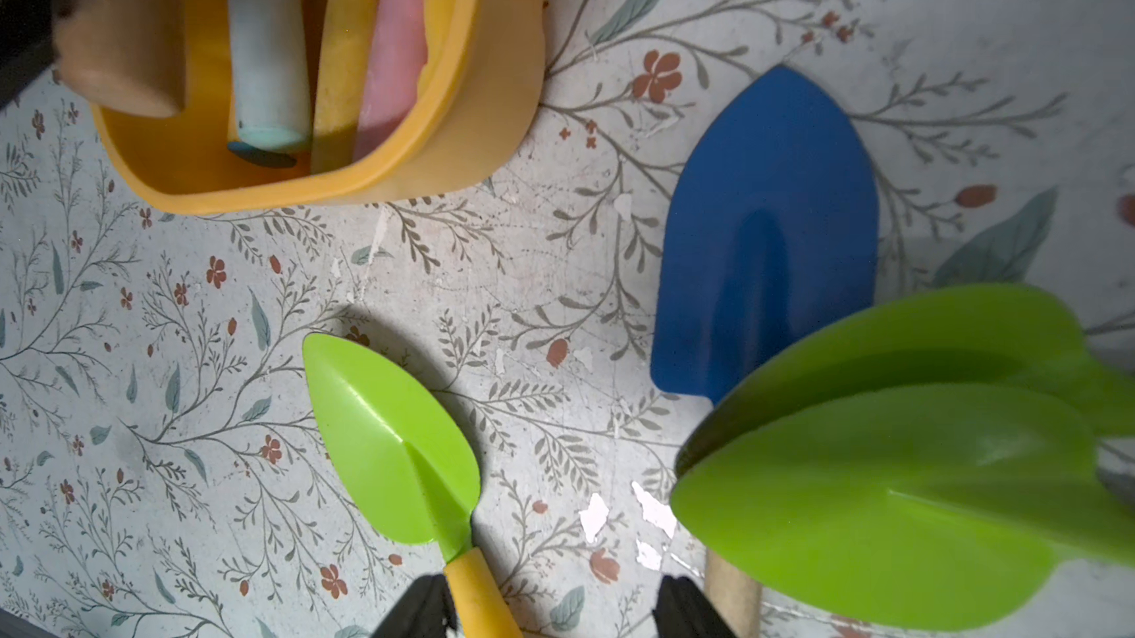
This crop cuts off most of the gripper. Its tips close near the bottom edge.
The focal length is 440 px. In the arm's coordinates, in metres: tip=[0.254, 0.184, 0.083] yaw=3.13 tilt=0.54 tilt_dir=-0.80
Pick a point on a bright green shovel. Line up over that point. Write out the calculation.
Bright green shovel: at (907, 504)
Where the gripper would land: (639, 473)
Error right in the image ~ 0.079 m
Error up in the image ~ 0.006 m (as if seen from straight overhead; perspective puts the point's pixel below the landing spot)
Image right, in the arm's axes = (cos(yaw), sin(yaw)) = (cos(3.13), sin(3.13)) = (-1.000, 0.012)
Image up, in the arm's axes = (-sin(yaw), cos(yaw)) = (-0.012, -1.000)
Move = error right * image right + error up * image up = 0.079 * (-1.000, 0.012) + 0.006 * (-0.012, -1.000) = (-0.079, -0.005) m
Target = tip + move = (0.254, 0.184) + (-0.079, -0.005) = (0.175, 0.179) m
Length of the move = sqrt((-0.079)**2 + (-0.005)**2) = 0.079 m
Lined up before the move (within 0.02 m)? 0.079 >= 0.02, so no
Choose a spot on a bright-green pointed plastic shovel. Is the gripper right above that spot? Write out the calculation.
Bright-green pointed plastic shovel: at (402, 455)
Where the gripper would land: (639, 473)
Error right in the image ~ -0.108 m
Error up in the image ~ -0.006 m (as if seen from straight overhead; perspective puts the point's pixel above the landing spot)
Image right, in the arm's axes = (cos(yaw), sin(yaw)) = (cos(3.13), sin(3.13)) = (-1.000, 0.012)
Image up, in the arm's axes = (-sin(yaw), cos(yaw)) = (-0.012, -1.000)
Move = error right * image right + error up * image up = -0.108 * (-1.000, 0.012) + (-0.006) * (-0.012, -1.000) = (0.108, 0.005) m
Target = tip + move = (0.254, 0.184) + (0.108, 0.005) = (0.362, 0.189) m
Length of the move = sqrt(0.108**2 + 0.005**2) = 0.108 m
Lined up (within 0.02 m)? 0.108 >= 0.02, so no
